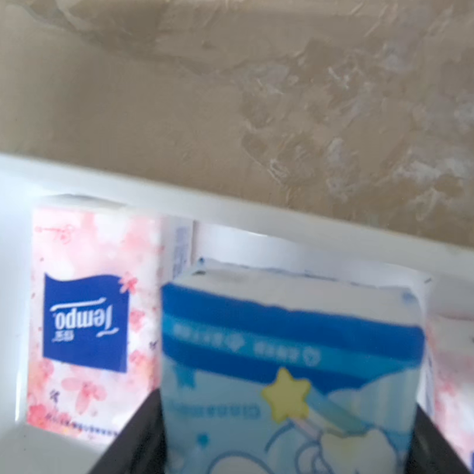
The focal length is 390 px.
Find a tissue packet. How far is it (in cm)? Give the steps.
Pixel: (291, 357)
Edges: (162, 402), (415, 402)
Size in pixels = 415 - 162 = 253 px
True size ≈ 4.8 cm
Depth = focal length * true size / size in pixels = 390 * 4.8 / 253 = 7.4 cm
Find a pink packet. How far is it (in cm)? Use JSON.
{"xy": [108, 253], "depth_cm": 13.0}
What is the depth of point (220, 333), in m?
0.072
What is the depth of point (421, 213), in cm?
14.1
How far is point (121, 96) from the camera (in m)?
0.164
